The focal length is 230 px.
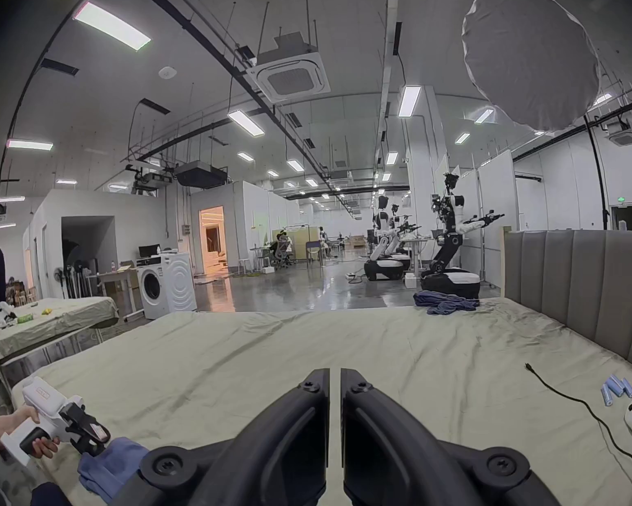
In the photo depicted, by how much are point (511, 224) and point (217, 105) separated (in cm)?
759.7

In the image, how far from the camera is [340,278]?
4.87m

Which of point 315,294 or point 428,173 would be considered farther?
point 428,173

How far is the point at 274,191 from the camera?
28.811 feet

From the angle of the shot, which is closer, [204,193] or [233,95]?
[233,95]

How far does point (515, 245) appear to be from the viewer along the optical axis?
83.7 centimetres

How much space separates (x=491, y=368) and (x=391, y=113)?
8.03 m

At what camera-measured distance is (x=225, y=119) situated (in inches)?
183.01

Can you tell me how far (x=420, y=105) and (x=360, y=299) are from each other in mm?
6210

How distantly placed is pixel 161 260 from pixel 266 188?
6956 mm

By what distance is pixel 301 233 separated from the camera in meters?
7.74

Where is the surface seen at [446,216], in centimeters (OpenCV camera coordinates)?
(152.5, -45.8, 244.5)

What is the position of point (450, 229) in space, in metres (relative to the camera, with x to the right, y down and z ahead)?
(1.577, -0.305, 2.449)

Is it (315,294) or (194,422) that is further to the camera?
(315,294)

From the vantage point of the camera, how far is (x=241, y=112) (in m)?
3.95

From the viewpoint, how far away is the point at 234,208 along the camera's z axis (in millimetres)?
7672

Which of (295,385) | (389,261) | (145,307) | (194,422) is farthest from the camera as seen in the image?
(389,261)

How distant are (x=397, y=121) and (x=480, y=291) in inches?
249.08

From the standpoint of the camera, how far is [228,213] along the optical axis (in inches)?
304.44

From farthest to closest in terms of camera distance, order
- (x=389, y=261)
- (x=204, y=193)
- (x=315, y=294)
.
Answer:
(x=204, y=193) > (x=389, y=261) > (x=315, y=294)

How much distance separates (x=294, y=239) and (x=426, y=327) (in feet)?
23.43

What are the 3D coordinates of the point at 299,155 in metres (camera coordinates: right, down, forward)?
(-0.672, -3.652, 8.315)

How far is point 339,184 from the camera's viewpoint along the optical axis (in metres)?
8.55
